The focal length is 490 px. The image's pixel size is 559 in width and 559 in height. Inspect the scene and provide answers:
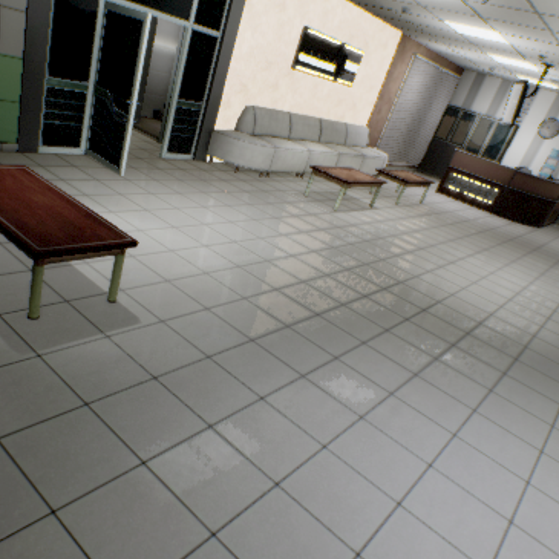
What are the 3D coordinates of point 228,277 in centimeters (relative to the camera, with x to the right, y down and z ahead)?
(-51, 0, 471)

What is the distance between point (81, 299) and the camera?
138 inches

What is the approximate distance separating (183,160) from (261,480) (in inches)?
279

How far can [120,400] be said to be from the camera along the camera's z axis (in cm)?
268

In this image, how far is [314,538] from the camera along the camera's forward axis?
2.29m

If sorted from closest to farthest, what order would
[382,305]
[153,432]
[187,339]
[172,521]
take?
1. [172,521]
2. [153,432]
3. [187,339]
4. [382,305]

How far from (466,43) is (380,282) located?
7705 millimetres

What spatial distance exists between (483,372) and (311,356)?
1.76 m

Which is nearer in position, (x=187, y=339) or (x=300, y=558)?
(x=300, y=558)

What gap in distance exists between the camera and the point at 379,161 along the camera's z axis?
42.3ft

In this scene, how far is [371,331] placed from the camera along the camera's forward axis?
4.65 m

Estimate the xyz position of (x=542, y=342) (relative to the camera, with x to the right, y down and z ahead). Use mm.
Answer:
(2926, 743, 5886)

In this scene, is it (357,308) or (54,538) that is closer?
(54,538)

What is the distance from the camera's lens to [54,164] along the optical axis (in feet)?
20.3

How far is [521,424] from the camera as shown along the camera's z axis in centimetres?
398

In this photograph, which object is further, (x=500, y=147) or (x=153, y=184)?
(x=500, y=147)

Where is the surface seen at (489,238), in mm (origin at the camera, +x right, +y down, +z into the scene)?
(4191, -781, 10654)

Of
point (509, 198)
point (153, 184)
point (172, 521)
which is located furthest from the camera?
point (509, 198)

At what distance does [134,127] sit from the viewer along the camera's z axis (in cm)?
995

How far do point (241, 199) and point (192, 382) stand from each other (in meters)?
4.76

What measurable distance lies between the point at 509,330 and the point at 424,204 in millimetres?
6629

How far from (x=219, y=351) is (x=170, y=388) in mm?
625

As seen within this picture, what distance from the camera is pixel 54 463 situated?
2.15 m
